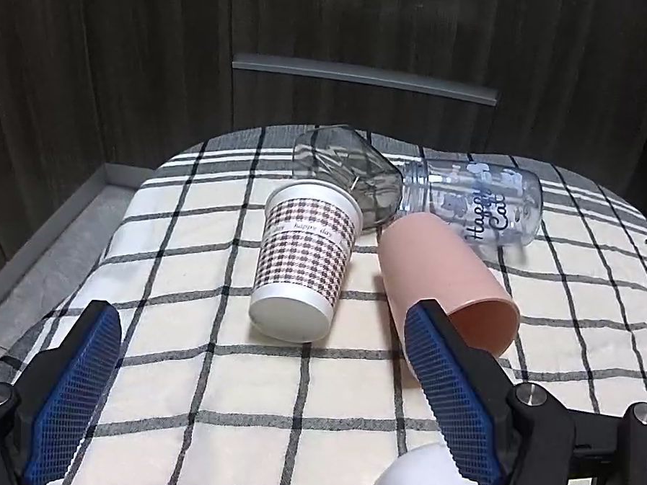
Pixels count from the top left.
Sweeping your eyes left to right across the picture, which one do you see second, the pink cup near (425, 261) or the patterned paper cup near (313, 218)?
The pink cup

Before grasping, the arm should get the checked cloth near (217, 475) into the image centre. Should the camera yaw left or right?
Left

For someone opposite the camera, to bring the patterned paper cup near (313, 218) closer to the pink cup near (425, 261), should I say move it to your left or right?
Left

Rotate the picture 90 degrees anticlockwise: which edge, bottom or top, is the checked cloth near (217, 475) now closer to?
Bottom

